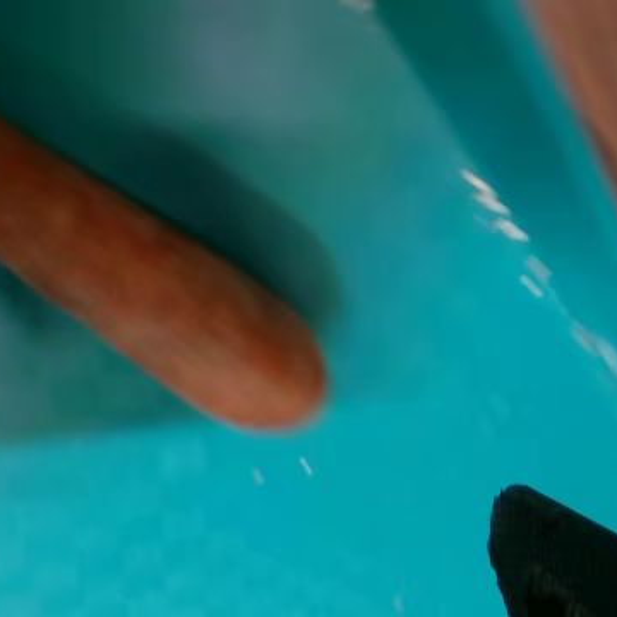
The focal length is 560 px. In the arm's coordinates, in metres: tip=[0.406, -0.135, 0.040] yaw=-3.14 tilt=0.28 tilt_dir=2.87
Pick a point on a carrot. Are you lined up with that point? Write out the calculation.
Carrot: at (185, 316)
Spot straight below the gripper: (175, 365)
Gap right in the picture ~ -0.002 m
Gap up in the picture ~ 0.028 m
Picture right, in the arm's axes = (cos(yaw), sin(yaw)) = (cos(-3.14), sin(-3.14)) = (-1.000, -0.002)
Picture up, in the arm's axes = (-sin(yaw), cos(yaw)) = (0.002, -1.000)
Move = gap right * picture right + gap up * picture up = -0.002 * (-1.000, -0.002) + 0.028 * (0.002, -1.000) = (0.002, -0.028) m
Target = tip + move = (0.406, -0.135) + (0.002, -0.028) = (0.408, -0.163) m
Distance to move = sqrt(0.002**2 + (-0.028)**2) = 0.028 m
Lined up (within 0.02 m)? 0.028 >= 0.02, so no
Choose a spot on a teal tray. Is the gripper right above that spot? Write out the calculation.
Teal tray: at (347, 134)
Spot straight below the gripper: (175, 365)
Gap right in the picture ~ 0.036 m
Gap up in the picture ~ 0.052 m
Picture right, in the arm's axes = (cos(yaw), sin(yaw)) = (cos(-3.14), sin(-3.14)) = (-1.000, -0.002)
Picture up, in the arm's axes = (-sin(yaw), cos(yaw)) = (0.002, -1.000)
Move = gap right * picture right + gap up * picture up = 0.036 * (-1.000, -0.002) + 0.052 * (0.002, -1.000) = (-0.036, -0.052) m
Target = tip + move = (0.406, -0.135) + (-0.036, -0.052) = (0.370, -0.187) m
Distance to move = sqrt((-0.036)**2 + (-0.052)**2) = 0.063 m
Lined up (within 0.02 m)? 0.063 >= 0.02, so no
